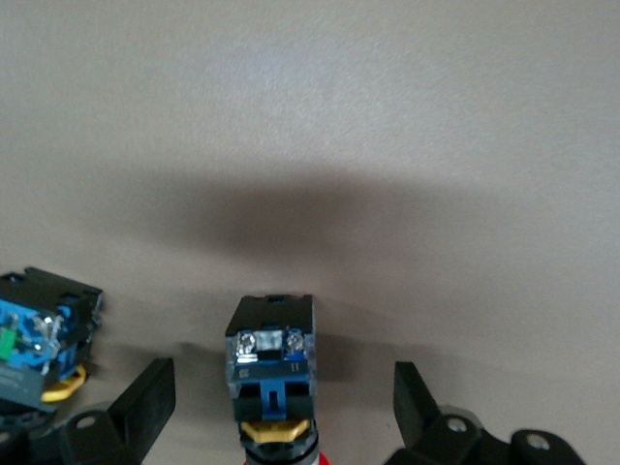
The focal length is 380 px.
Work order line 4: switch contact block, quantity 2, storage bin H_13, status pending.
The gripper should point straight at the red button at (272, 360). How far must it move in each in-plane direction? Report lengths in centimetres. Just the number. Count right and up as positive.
(-0.3, +2.1)
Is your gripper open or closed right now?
It's open.
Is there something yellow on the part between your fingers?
Yes, there is.
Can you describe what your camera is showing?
Two black gripper fingers reach in over a plain greyish surface, with a black and blue switch-like part with a yellow piece between them and a similar part at the left edge.
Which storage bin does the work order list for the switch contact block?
The work order lists storage bin H_13.
